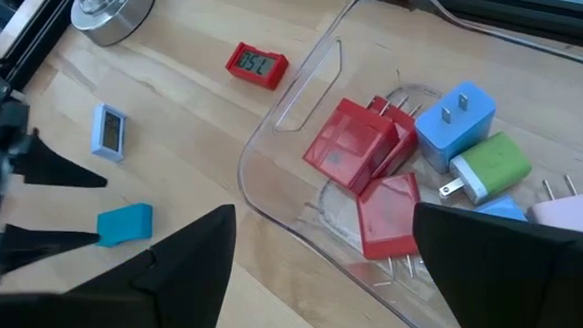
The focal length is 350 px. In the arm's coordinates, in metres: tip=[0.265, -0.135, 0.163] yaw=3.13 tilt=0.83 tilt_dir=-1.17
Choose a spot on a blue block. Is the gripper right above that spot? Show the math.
Blue block: at (123, 224)
Going straight down, the gripper lands at: (406, 266)
Gap right in the picture ≈ -0.273 m
Gap up in the picture ≈ 0.049 m
Picture right, in the arm's axes = (cos(yaw), sin(yaw)) = (cos(3.13), sin(3.13)) = (-1.000, 0.012)
Picture up, in the arm's axes = (-sin(yaw), cos(yaw)) = (-0.012, -1.000)
Move = gap right × picture right + gap up × picture up = -0.273 × (-1.000, 0.012) + 0.049 × (-0.012, -1.000) = (0.272, -0.052) m
Target = tip + move = (0.265, -0.135) + (0.272, -0.052) = (0.537, -0.187) m
Distance to move = √(0.272² + (-0.052)²) = 0.277 m
Lined up (within 0.02 m)? 0.277 ≥ 0.02, so no
